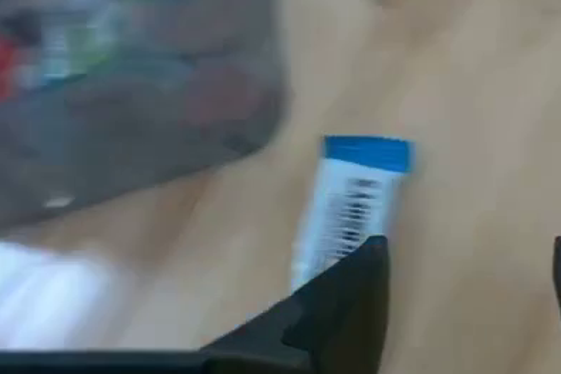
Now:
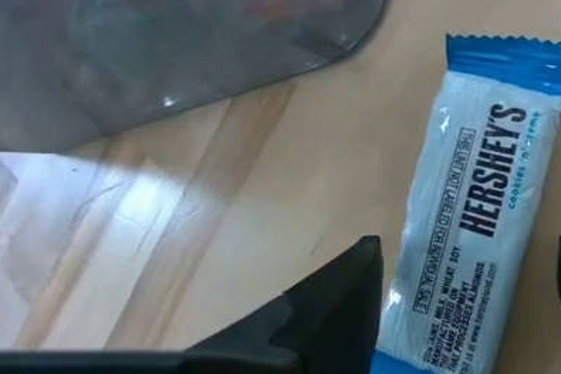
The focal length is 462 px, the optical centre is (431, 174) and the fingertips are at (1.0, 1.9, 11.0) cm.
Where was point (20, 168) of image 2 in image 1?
out of view
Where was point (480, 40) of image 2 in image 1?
[346, 138]
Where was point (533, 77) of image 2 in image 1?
[378, 160]
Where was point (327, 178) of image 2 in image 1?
[236, 246]
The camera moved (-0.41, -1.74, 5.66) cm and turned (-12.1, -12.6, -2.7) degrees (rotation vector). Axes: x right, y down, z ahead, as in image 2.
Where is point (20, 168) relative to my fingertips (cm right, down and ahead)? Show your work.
Match in image 1: out of view, so can't triangulate
Depth ≈ 18.4 cm
Right of the camera ≈ -16.6 cm
Down from the camera ≈ -0.3 cm
Offset = (right, down, depth) − fingertips = (-16.6, -0.3, 18.4) − (1.0, 1.9, 11.0) = (-17.6, -2.2, 7.4) cm
Is that point where the fingertips would close? no
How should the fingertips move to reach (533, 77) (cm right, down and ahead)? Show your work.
Match in image 1: (378, 160)
Lens distortion: small
Without the rotation = (378, 160) rotated by (12.1, 12.6, 2.7) degrees = (483, 60)
Parallax in x = 483 − 533 = -50 px
Pixels from centre = 483 − 431 = 52 px
Depth = (focal length × move right − pixels from centre × move ahead) / parallax = (462 × (-0.41) − 52 × 5.66) / (-50) = (-189.42 − 294.32) / (-50) = -483.74 / (-50) = 9.7 cm
Right of the camera = (x − centre x) × depth / focal length = (533 − 431) × 9.7 / 462 = 2.1 cm
Down from the camera = (y − centre y) × depth / focal length = (77 − 174) × 9.7 / 462 = -2.0 cm
Offset = (right, down, depth) − fingertips = (2.1, -2.0, 9.7) − (1.0, 1.9, 11.0) = (1.1, -3.9, -1.3) cm
Is that point where the fingertips would close? no
